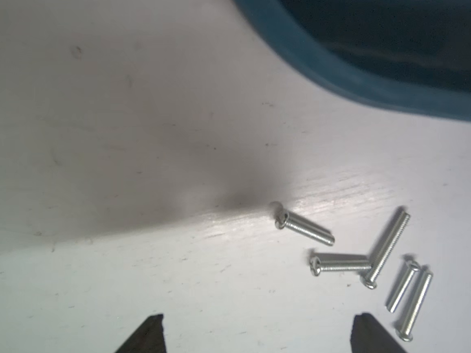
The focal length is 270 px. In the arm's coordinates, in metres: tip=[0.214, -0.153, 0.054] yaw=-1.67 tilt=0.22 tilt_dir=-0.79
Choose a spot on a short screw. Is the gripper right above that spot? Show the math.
Short screw: at (287, 220)
Going straight down, the gripper lands at: (250, 249)
Gap right in the image ≈ 0.019 m
Gap up in the image ≈ 0.015 m
Image right, in the arm's axes = (cos(yaw), sin(yaw)) = (cos(-1.67), sin(-1.67)) = (-0.099, -0.995)
Image up, in the arm's axes = (-sin(yaw), cos(yaw)) = (0.995, -0.099)
Move = gap right × image right + gap up × image up = 0.019 × (-0.099, -0.995) + 0.015 × (0.995, -0.099) = (0.013, -0.020) m
Goal = tip + move = (0.214, -0.153) + (0.013, -0.020) = (0.227, -0.173) m
Length of the move = √(0.013² + (-0.020)²) = 0.024 m
Lined up (within 0.02 m)? 0.024 ≥ 0.02, so no
